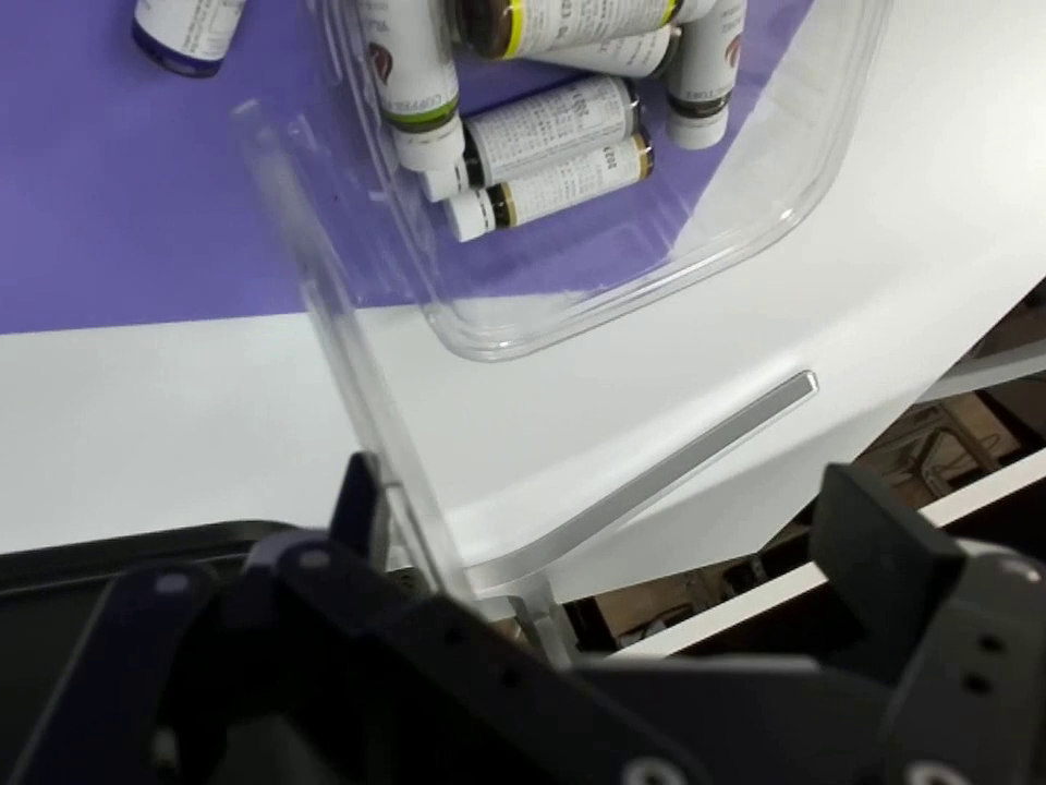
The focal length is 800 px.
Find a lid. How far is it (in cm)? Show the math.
Pixel: (426, 151)
Edge pixels: (397, 153), (463, 139)
Size in the image = √((463 - 397)² + (153 - 139)²) = 67 px
Real size ≈ 2.1 cm
Distance from the camera = focal length · real size / size in the image = 800 · 2.1 / 67 = 25.1 cm
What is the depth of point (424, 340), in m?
0.38
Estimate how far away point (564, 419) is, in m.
0.48
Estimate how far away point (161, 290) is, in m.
0.30
